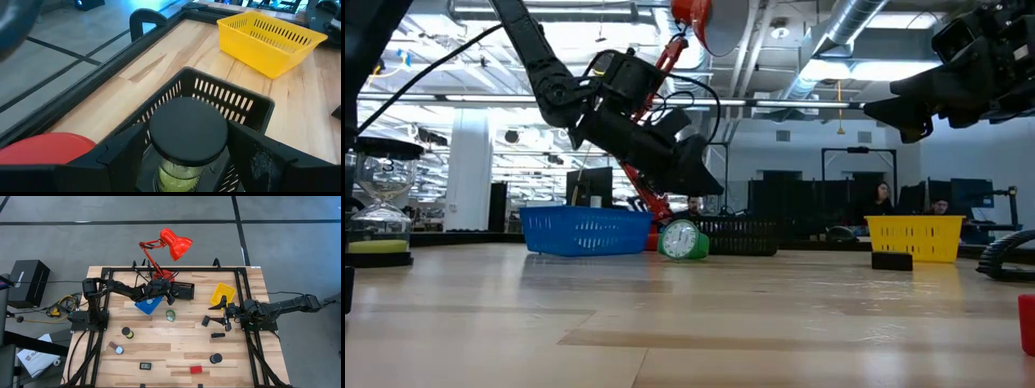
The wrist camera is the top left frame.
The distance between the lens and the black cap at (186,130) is ten centimetres.
